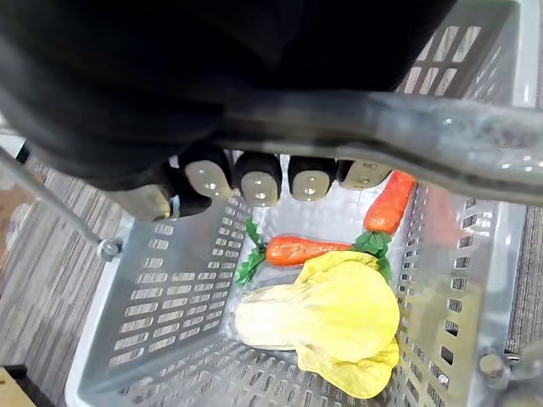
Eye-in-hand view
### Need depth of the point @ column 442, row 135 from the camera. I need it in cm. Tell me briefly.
Close to 5.0 cm.

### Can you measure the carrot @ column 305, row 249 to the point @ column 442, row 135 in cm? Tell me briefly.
Best guess: 30.1 cm.

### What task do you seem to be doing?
Picking up or placing vegetables in a basket

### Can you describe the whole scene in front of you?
I'm looking down into a grey plastic basket with slotted sides, which holds two orange carrots with green tops and a yellow and cream leafy vegetable that looks like a cabbage. Dark gripper fingers with pale tips reach in from the top of the view, and a grey bar crosses in front of them. Outside the basket there is a greyish, wood-look surface.

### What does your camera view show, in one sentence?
It shows a dark gripper above a grey slotted basket containing two carrots and a yellow, cabbage-like vegetable.

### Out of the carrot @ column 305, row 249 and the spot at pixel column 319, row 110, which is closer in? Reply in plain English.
The spot at pixel column 319, row 110, by the look of it.

